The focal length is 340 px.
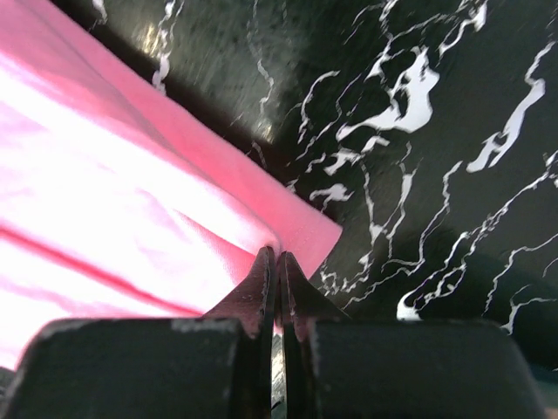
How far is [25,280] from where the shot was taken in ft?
0.739

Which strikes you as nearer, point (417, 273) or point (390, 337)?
point (390, 337)

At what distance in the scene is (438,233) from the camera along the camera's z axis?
20.2cm

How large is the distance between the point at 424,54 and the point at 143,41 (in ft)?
0.462

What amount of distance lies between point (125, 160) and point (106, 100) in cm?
3.1

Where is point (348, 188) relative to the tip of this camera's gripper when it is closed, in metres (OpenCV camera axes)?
(0.039, -0.034, 0.046)

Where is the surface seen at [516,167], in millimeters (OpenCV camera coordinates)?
(127, -25, 183)

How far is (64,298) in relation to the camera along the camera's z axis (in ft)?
0.754

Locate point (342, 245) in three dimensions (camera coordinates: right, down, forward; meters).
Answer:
(0.037, 0.020, 0.209)

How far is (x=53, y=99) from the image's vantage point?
149 millimetres

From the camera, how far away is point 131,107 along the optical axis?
162 mm

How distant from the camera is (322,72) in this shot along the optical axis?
0.172 metres

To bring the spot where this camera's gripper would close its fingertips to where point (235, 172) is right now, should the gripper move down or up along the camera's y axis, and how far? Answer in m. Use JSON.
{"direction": "up", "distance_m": 0.040}

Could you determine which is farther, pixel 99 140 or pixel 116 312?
pixel 116 312

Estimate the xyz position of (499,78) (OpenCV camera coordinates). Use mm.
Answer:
(107, -67, 167)

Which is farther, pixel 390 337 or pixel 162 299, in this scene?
pixel 162 299

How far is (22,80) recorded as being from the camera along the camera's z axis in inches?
5.78

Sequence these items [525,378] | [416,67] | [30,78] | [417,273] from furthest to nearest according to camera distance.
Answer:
[417,273] → [416,67] → [30,78] → [525,378]

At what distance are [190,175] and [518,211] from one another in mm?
181

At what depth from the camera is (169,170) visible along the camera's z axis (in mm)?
151

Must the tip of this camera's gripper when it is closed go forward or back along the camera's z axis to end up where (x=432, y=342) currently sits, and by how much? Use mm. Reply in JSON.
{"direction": "back", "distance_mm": 117}

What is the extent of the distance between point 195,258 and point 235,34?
0.126 metres

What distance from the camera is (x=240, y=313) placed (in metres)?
0.079

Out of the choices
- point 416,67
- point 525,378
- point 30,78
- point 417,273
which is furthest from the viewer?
point 417,273

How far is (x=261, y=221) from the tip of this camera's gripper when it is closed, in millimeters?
19

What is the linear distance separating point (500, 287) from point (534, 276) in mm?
20

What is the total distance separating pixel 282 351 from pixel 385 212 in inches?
6.61
